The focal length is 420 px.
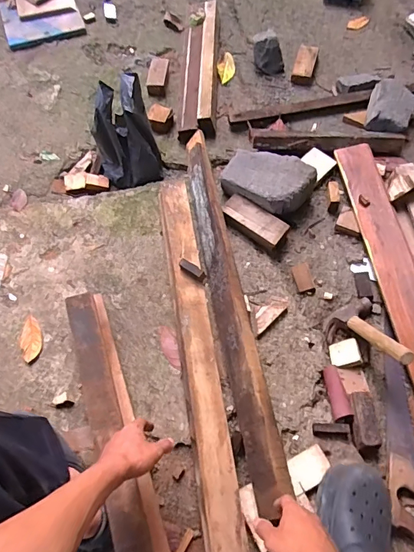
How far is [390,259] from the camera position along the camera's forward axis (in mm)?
916

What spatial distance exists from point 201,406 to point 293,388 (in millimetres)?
200

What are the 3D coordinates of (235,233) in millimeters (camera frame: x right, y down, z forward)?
(67, -100, 1008)

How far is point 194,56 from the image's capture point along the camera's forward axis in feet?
4.107

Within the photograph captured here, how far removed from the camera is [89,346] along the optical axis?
2.661 ft

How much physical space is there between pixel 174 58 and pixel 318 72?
44.1 cm

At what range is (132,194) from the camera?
108.1 centimetres

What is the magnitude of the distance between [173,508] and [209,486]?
0.426ft

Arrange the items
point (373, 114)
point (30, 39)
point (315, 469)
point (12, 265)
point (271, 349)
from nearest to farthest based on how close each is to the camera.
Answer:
point (315, 469) → point (271, 349) → point (12, 265) → point (373, 114) → point (30, 39)

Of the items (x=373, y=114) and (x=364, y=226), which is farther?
(x=373, y=114)

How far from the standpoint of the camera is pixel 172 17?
1.410 metres

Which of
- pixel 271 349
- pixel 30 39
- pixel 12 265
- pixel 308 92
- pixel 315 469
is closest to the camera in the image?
pixel 315 469

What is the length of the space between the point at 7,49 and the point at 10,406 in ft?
3.772

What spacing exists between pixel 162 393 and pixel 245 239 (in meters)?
0.399

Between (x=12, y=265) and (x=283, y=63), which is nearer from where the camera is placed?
(x=12, y=265)

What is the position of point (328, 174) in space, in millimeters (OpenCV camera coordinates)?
(300, -252, 1050)

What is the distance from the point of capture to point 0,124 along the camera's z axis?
4.039ft

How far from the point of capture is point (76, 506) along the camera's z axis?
435 millimetres

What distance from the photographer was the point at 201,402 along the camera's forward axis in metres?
0.760

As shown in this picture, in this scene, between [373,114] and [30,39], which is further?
[30,39]

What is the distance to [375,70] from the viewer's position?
4.101 feet

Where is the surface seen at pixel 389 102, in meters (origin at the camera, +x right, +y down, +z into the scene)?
(0.460, -0.436, 1.067)

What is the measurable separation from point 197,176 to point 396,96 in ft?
1.799
